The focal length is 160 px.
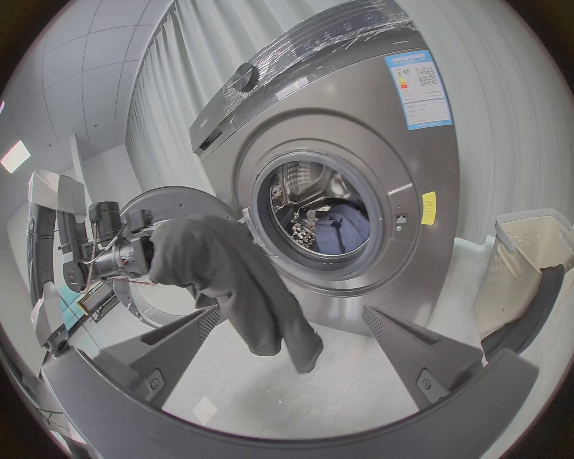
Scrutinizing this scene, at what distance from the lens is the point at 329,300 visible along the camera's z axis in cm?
44.3

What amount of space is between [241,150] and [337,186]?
36.1cm

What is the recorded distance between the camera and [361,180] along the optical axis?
23.6cm

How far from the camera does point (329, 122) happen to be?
216 millimetres

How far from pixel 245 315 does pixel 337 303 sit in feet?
1.100

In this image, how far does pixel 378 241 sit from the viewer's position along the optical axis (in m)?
0.272

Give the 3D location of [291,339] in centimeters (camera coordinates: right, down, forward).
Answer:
(0.7, 18.6, 22.6)

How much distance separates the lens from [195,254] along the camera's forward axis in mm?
149

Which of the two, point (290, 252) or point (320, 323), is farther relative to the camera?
point (320, 323)

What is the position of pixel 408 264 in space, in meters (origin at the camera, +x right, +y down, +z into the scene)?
(0.237, 0.070, 0.254)

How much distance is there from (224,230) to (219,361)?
71.6cm

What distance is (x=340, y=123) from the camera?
20.7cm

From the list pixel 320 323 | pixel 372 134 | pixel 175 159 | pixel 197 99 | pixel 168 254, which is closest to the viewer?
pixel 168 254

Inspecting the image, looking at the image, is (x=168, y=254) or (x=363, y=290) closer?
(x=168, y=254)

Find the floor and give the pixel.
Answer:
(230, 373)

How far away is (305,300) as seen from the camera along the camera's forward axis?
51.4cm

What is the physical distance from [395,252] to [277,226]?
0.333 metres

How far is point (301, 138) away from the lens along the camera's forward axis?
25.8 centimetres
